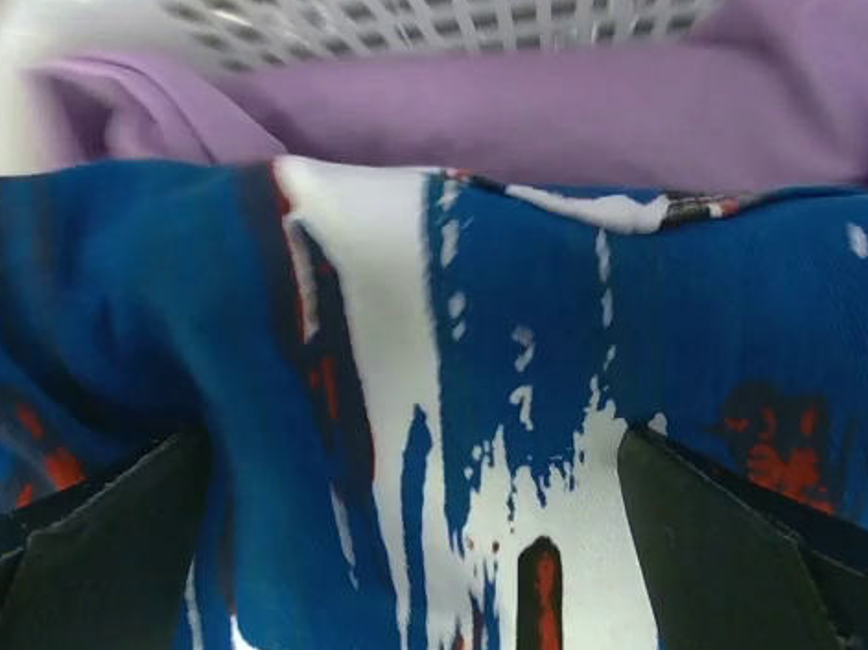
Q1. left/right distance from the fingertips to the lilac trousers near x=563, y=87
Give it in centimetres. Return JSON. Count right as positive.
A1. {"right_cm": 3.5}

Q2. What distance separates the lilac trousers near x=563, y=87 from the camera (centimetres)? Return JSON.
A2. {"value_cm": 17.0}

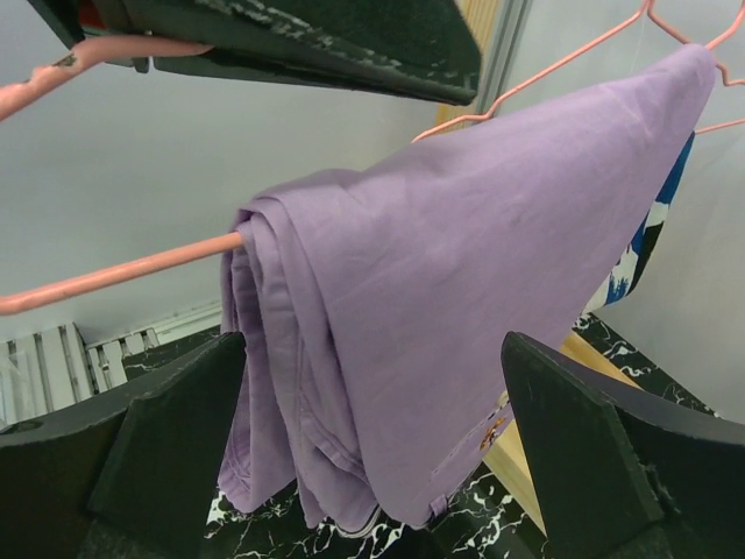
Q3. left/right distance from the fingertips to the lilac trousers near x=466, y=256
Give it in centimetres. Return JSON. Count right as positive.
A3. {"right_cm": 3.3}

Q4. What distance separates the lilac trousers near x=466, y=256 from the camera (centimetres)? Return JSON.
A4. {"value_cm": 15.8}

